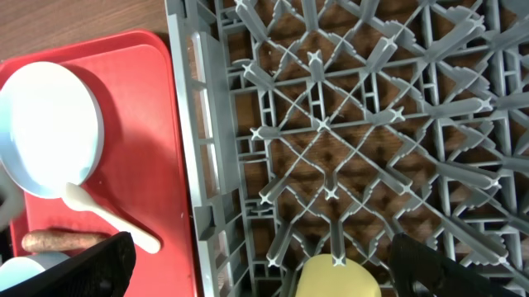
**If the photo were cut vertically halfway between the yellow cup at x=339, y=280 and the spoon at x=107, y=219, would the yellow cup at x=339, y=280 be on the left or right piece?**
right

**If the plate at x=50, y=136 were pushed a little toward the left edge of the frame, would it get farther from the centre?**
yes

**In a frame centered on the yellow cup at x=339, y=280 with image x pointing right, is the x coordinate of the spoon at x=107, y=219 negative or positive?**
negative

**Suppose both were swapped for identical balls at the same spots. Which ball would appear tinier, the yellow cup at x=339, y=280 or the spoon at x=107, y=219?**
the spoon

